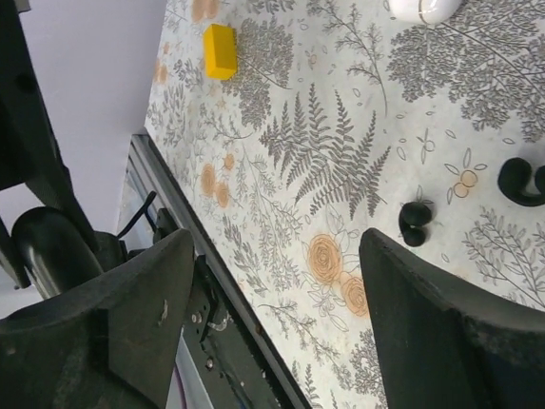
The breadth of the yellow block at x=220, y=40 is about 3.2 cm.
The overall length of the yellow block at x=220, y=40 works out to 5.7 cm.
